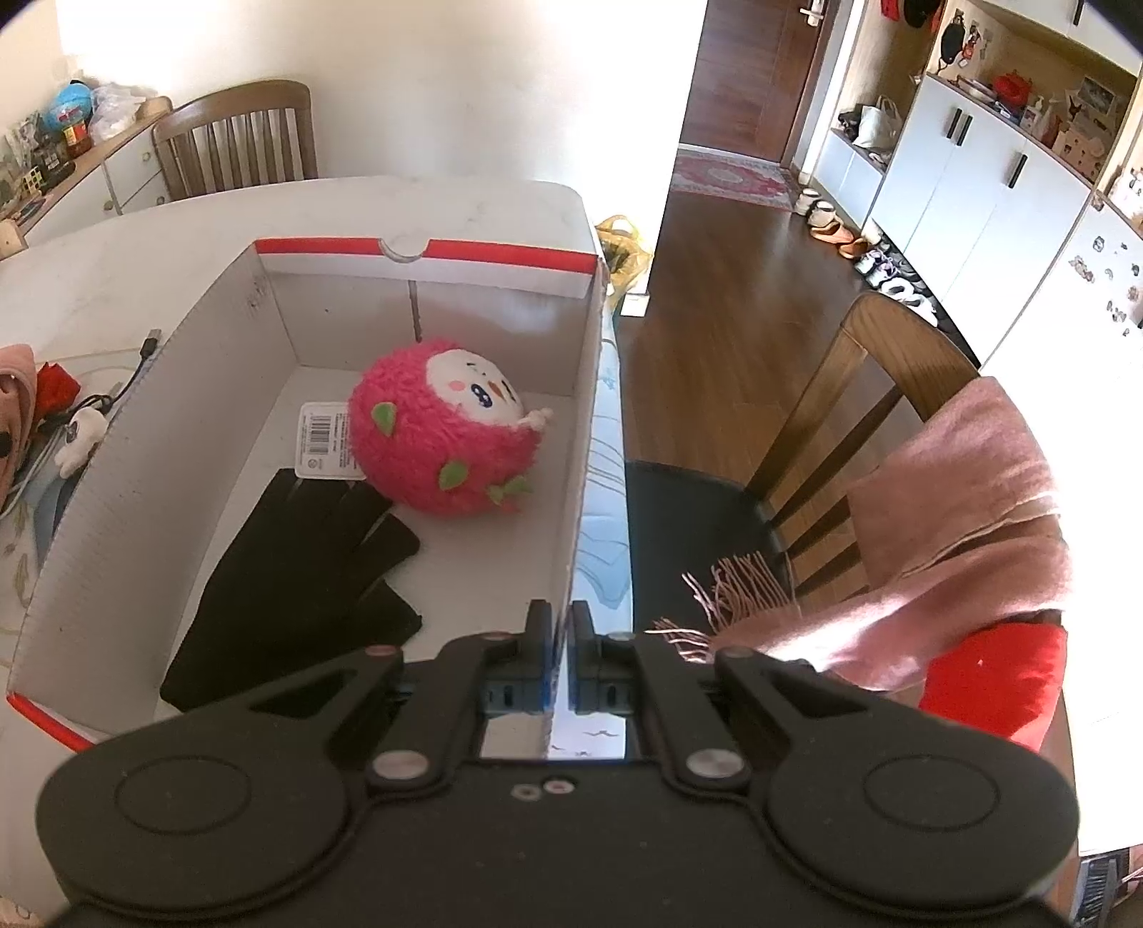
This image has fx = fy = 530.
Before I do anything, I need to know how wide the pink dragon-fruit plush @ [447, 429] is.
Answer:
About 0.095 metres.
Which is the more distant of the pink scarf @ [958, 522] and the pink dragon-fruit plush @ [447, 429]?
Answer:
The pink scarf.
